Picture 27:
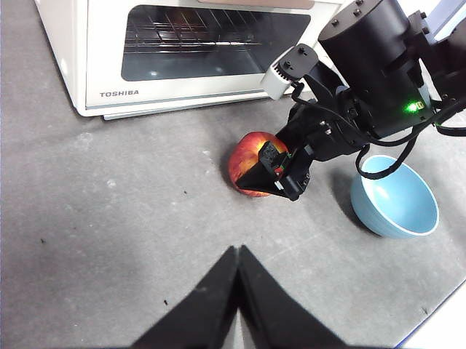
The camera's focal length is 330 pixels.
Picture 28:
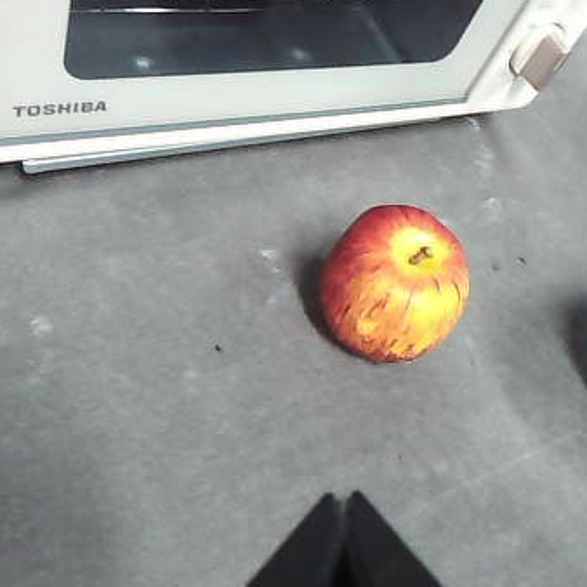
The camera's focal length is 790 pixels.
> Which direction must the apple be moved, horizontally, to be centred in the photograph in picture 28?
Left.
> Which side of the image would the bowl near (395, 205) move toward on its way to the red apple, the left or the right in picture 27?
Left.
